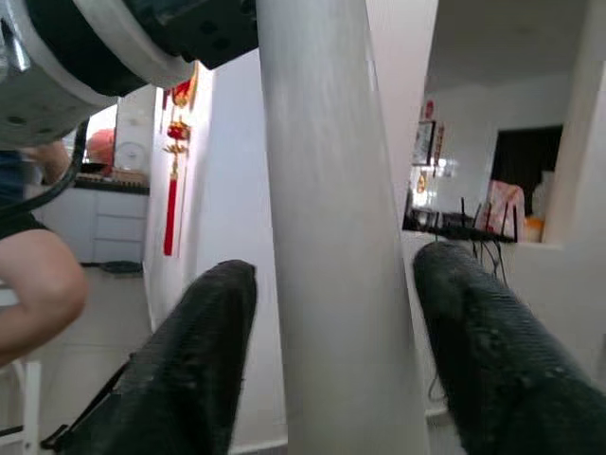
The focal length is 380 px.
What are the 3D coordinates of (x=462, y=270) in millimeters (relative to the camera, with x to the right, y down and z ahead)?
(33, 10, 81)

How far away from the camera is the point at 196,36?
0.439 ft

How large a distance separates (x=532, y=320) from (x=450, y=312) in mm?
15

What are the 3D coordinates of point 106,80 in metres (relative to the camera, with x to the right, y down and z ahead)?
(-0.074, -0.054, 0.143)

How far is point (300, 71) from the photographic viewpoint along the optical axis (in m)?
0.104

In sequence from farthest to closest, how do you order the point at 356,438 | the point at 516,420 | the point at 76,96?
the point at 76,96 → the point at 356,438 → the point at 516,420

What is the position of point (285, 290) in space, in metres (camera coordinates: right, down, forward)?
(-0.005, 0.017, 0.096)

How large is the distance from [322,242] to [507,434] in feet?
0.170

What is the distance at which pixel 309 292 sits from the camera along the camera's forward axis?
9.1 centimetres

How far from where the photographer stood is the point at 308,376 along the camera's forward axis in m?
0.087

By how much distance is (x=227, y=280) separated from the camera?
8.4 cm

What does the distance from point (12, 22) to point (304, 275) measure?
12.7 centimetres

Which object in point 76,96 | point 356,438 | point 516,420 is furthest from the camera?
point 76,96

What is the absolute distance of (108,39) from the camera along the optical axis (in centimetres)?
12.3

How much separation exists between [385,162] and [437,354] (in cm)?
5.0

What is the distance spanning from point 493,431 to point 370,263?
41 millimetres

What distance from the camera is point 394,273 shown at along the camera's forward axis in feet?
0.307

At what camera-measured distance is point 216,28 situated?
0.133 m

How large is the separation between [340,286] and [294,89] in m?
0.054

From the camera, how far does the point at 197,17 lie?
0.417ft

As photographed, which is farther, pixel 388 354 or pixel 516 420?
pixel 388 354

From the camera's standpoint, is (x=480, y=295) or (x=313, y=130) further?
(x=313, y=130)
